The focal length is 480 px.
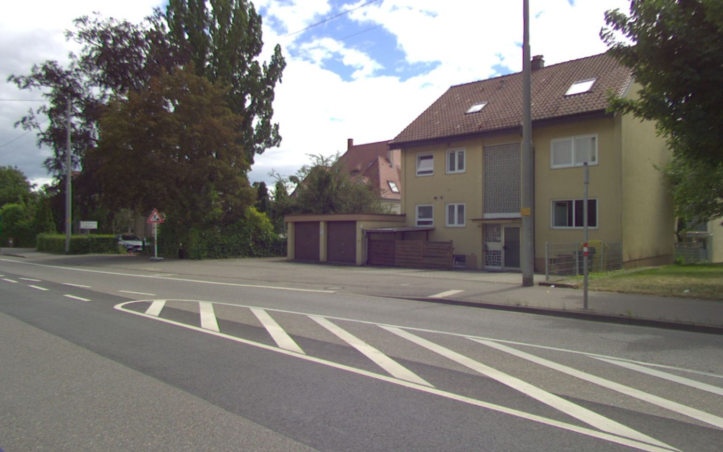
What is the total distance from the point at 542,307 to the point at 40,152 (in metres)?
46.4

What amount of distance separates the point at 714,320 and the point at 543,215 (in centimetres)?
1302

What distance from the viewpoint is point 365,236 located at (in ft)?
78.9

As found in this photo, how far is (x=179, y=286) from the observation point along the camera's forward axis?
17.0 m

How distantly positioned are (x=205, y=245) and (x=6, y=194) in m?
47.0

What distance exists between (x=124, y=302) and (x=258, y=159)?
4162 cm

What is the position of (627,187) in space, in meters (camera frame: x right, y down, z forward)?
(11.29, -1.60, 20.05)

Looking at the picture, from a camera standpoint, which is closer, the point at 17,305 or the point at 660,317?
the point at 660,317

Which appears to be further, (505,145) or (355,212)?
(355,212)

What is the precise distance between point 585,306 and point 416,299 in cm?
397

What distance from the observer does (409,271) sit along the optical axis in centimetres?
2251

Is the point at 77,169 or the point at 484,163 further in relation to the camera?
the point at 77,169

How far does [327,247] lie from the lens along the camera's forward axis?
2621 centimetres

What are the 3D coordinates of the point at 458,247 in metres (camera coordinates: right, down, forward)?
(4.94, 1.05, 24.21)

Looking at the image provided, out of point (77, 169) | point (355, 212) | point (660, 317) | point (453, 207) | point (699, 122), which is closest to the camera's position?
point (660, 317)

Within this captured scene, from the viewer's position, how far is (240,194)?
95.4ft

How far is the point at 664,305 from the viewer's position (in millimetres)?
10626

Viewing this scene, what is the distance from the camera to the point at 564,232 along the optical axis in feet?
69.5

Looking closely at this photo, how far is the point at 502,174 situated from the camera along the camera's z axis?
2276cm

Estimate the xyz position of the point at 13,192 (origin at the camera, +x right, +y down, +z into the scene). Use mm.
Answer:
(-48978, -4654, 68935)

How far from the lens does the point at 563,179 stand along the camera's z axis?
21.2 metres

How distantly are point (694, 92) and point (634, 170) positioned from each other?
1118 centimetres

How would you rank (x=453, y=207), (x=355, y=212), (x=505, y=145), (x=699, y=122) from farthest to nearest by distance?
(x=355, y=212) → (x=453, y=207) → (x=505, y=145) → (x=699, y=122)
